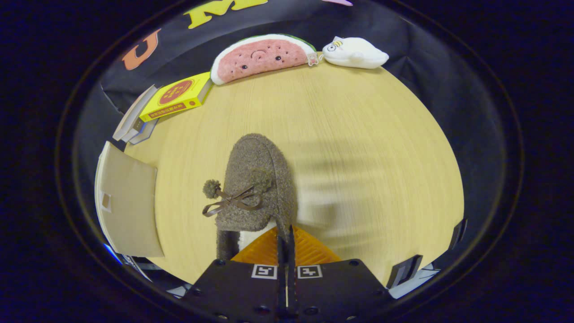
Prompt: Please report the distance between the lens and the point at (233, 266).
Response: About 6.1 cm from the camera.

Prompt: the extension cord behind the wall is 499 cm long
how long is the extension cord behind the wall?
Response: the extension cord is 499 cm long.

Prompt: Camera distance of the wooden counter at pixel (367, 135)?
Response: Around 22.5 cm.

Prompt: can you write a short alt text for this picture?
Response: gripper at a brown slipper on a wooden table

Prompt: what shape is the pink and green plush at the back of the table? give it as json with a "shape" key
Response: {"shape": "half circle"}

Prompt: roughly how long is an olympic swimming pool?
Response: an olympic swimming pool is 50 metres long.

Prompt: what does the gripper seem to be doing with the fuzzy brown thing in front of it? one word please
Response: grasping

